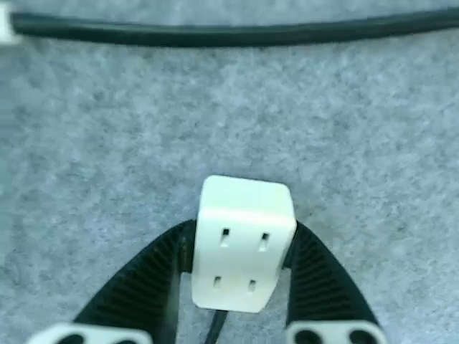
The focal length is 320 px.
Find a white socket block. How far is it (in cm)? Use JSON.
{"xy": [246, 227], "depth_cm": 10.9}
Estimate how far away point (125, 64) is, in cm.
11.3
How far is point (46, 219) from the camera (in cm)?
14.5
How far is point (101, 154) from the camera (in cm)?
13.0
